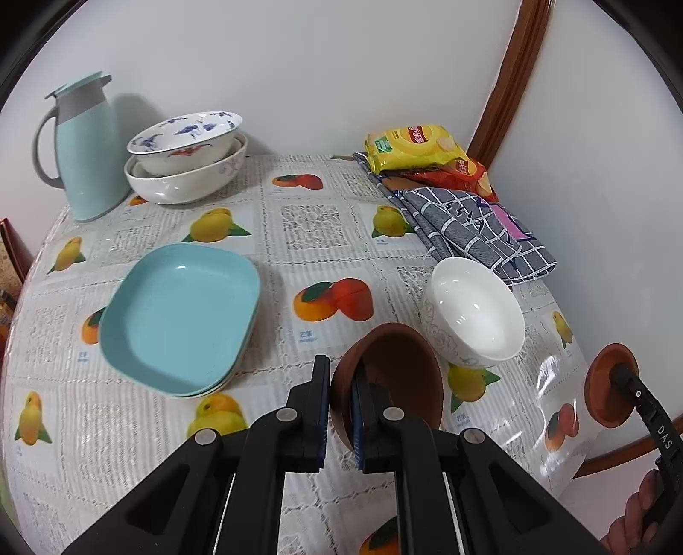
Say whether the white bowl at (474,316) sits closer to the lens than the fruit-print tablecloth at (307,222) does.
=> Yes
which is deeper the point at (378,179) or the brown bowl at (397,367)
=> The point at (378,179)
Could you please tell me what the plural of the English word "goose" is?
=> The plural of "goose" is "geese".
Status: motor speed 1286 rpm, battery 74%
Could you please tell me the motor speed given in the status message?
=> 1286 rpm
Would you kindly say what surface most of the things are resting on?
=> A table with a patterned cloth
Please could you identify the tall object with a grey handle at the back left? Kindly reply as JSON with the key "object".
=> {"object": "jug"}
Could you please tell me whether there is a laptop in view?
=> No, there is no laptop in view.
